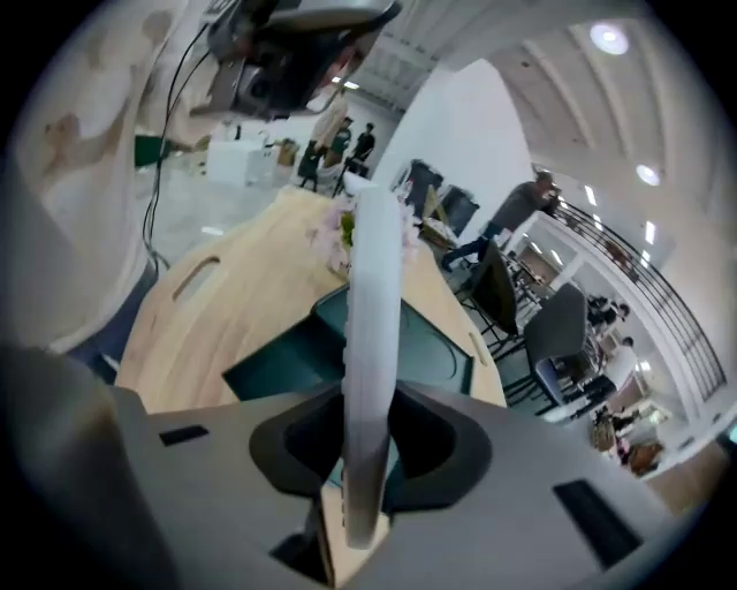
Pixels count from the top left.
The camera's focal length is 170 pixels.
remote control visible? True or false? True
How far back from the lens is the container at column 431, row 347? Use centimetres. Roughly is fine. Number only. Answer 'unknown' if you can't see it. 25
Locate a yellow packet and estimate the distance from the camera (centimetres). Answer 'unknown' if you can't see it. unknown
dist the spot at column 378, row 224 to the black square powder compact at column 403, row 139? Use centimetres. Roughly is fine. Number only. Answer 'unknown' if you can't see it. unknown
